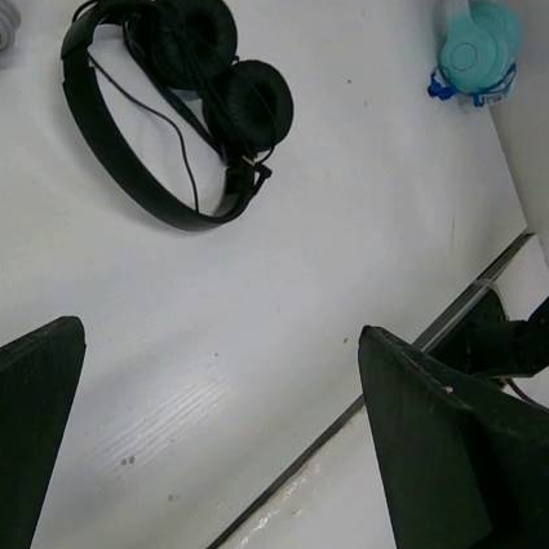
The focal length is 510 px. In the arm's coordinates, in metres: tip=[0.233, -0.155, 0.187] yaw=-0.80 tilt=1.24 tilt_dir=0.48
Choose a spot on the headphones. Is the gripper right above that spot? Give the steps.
Headphones: at (180, 34)
Going straight down, the gripper lands at: (28, 364)
Gap right in the image ≈ 0.060 m
Gap up in the image ≈ 0.218 m
Image right, in the arm's axes = (cos(yaw), sin(yaw)) = (cos(-0.80), sin(-0.80)) = (0.697, -0.717)
Image up, in the arm's axes = (-sin(yaw), cos(yaw)) = (0.717, 0.697)
Move = gap right × image right + gap up × image up = 0.060 × (0.697, -0.717) + 0.218 × (0.717, 0.697) = (0.198, 0.109) m
New position = tip + move = (0.233, -0.155) + (0.198, 0.109) = (0.431, -0.046) m
Distance to move = √(0.198² + 0.109²) = 0.226 m
Lined up (within 0.02 m)? 0.226 ≥ 0.02, so no
